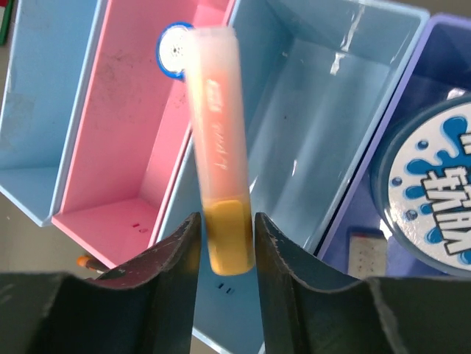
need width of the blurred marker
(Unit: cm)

2.2

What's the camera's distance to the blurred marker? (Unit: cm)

12.1

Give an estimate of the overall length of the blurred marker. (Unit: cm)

10.9

